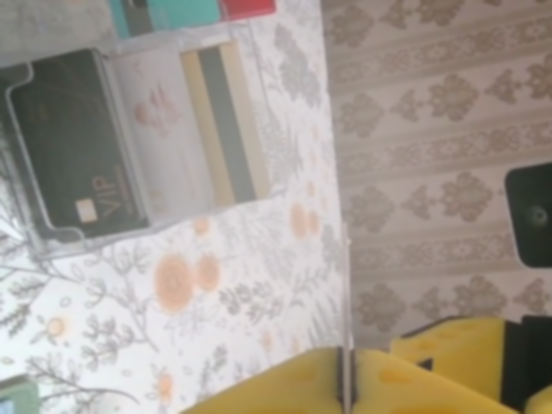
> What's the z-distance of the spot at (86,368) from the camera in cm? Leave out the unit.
29.1
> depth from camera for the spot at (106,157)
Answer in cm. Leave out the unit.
25.7
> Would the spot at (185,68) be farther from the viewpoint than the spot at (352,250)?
No
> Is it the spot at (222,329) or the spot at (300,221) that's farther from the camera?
spot at (300,221)
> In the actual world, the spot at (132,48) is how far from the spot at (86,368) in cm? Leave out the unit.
17.2
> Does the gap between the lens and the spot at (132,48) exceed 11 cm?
Yes
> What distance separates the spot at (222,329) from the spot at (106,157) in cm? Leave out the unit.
19.7
